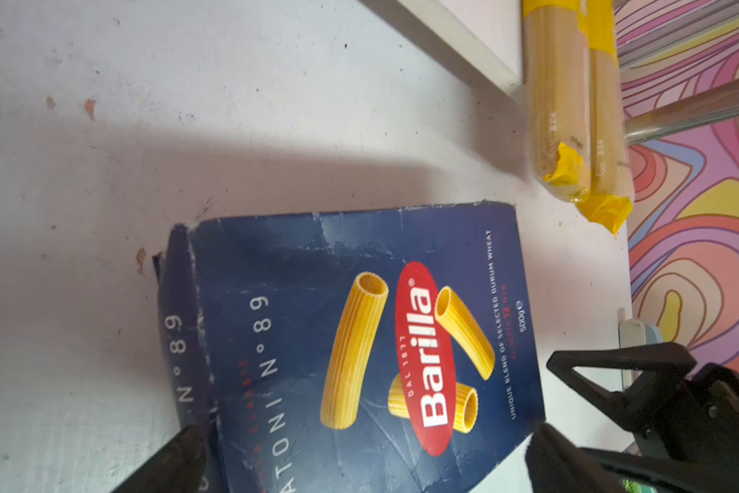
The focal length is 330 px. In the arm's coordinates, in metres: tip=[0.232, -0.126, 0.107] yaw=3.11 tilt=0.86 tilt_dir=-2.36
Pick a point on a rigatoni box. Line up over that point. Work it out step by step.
Rigatoni box: pixel (346, 329)
Where the gripper would land: (305, 417)
Gap right in the picture ≈ 0.018 m
Gap up in the picture ≈ 0.029 m
Picture right, in the arm's axes = (cos(yaw), sin(yaw)) = (cos(3.11), sin(3.11)) = (-1.000, 0.032)
Picture up, in the arm's axes = (-sin(yaw), cos(yaw)) = (-0.032, -1.000)
Move = gap right × picture right + gap up × picture up = 0.018 × (-1.000, 0.032) + 0.029 × (-0.032, -1.000) = (-0.019, -0.028) m
Target = tip + move = (0.232, -0.126) + (-0.019, -0.028) = (0.213, -0.154) m
Length of the move = √((-0.019)² + (-0.028)²) = 0.034 m
Lined up before the move (within 0.02 m)? 0.034 ≥ 0.02, so no
